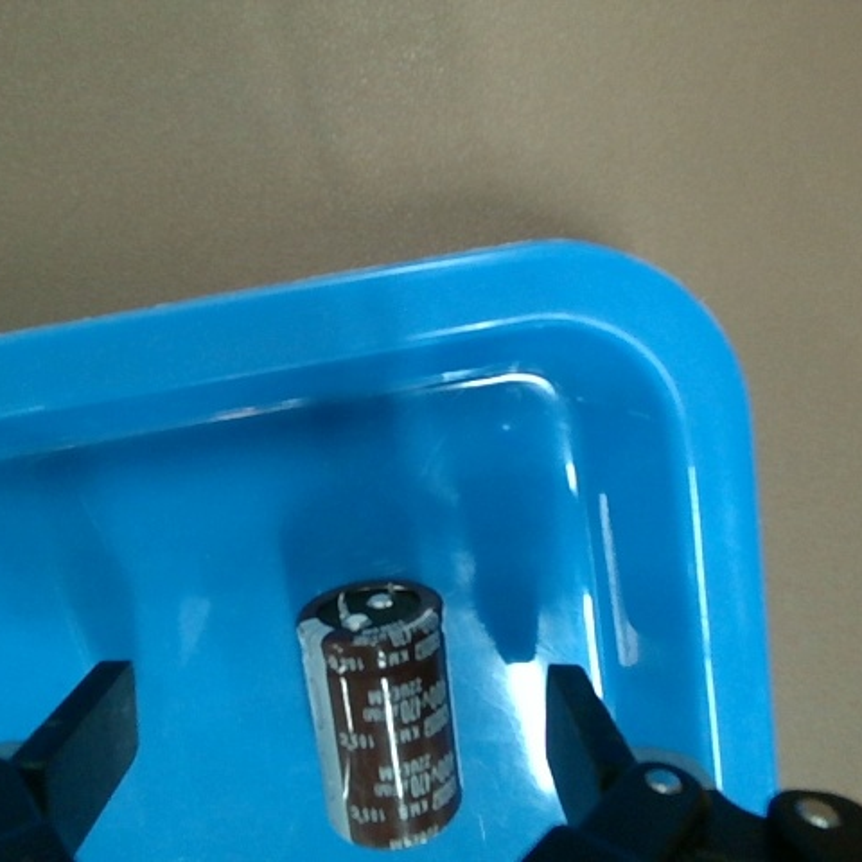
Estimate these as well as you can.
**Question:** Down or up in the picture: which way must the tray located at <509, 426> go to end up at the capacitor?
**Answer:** Down

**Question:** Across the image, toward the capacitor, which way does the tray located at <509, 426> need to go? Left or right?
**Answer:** Left

